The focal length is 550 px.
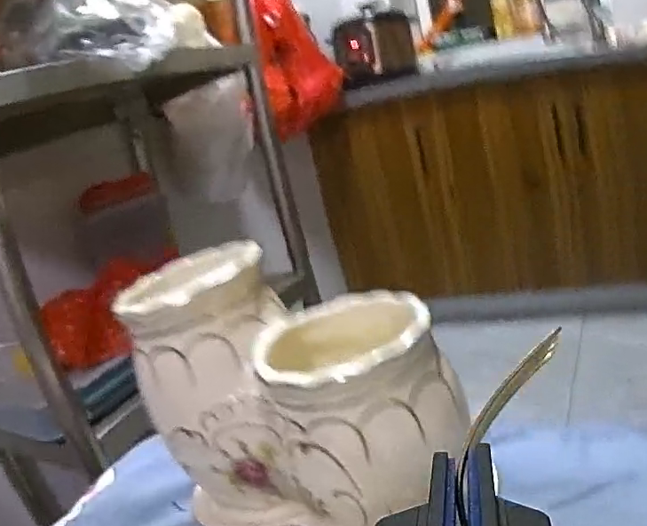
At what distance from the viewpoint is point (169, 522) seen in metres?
0.316

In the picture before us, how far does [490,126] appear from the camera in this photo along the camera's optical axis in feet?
4.753

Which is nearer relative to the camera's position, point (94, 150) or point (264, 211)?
point (94, 150)

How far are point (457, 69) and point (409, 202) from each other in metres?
0.427

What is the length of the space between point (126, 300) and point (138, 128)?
3.128ft

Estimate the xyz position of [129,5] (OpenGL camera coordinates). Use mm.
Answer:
(-278, 342, -647)

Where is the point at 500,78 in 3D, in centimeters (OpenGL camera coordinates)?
(45.6, 51.7, -139.0)

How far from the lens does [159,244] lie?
0.994 m

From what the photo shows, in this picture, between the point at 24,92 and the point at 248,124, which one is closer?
the point at 24,92

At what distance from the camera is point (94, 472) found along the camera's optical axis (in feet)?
1.916

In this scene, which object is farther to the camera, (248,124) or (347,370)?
(248,124)

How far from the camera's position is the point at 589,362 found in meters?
1.258

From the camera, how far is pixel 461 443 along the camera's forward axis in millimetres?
217

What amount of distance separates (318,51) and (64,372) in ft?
3.806

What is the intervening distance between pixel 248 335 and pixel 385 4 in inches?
67.71

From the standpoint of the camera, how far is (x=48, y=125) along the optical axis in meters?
0.935

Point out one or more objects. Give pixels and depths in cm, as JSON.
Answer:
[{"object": "holder", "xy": [321, 404], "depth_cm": 20.4}]

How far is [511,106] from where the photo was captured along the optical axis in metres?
1.402
